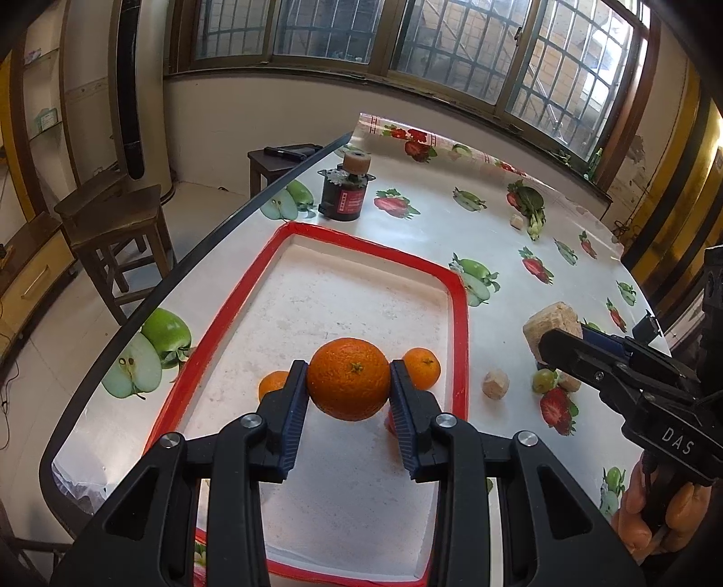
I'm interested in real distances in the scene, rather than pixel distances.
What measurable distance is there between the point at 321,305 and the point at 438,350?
120 mm

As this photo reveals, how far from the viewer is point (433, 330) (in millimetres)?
270

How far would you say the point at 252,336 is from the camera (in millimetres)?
228

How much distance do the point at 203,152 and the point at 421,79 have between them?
4.658 feet

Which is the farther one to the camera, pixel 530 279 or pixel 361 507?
pixel 530 279

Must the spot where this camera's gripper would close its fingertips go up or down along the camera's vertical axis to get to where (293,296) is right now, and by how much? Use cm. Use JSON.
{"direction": "up", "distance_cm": 3.5}

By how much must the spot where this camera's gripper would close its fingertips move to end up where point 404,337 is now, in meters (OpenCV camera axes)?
(0.054, 0.004, 0.127)

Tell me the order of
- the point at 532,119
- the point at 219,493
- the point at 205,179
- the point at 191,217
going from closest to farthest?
the point at 219,493 < the point at 532,119 < the point at 191,217 < the point at 205,179

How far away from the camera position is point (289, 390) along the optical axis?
97 mm

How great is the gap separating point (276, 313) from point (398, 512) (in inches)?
7.76

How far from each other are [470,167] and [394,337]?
0.502m

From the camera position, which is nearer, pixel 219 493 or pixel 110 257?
pixel 219 493

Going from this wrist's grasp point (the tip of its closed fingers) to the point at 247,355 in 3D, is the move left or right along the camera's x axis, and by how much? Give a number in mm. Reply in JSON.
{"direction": "left", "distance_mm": 82}

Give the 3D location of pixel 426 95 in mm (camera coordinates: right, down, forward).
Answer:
(364, -919, 999)

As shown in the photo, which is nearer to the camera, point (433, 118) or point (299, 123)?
point (433, 118)

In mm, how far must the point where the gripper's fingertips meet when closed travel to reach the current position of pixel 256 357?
114

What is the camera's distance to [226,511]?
0.143 feet

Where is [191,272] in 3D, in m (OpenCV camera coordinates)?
(-0.146, -0.022, 0.231)

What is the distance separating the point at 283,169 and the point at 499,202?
0.835m

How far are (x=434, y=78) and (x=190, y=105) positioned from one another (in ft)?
4.824

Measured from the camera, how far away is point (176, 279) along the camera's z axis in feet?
0.757

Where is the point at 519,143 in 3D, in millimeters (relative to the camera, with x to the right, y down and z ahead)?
(826, -730, 998)

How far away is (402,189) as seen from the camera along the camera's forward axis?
1.537 ft

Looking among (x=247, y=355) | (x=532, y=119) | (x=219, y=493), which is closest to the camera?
(x=219, y=493)

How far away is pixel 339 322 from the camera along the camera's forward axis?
0.834ft

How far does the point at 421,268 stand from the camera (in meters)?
0.299

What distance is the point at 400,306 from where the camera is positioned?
281mm
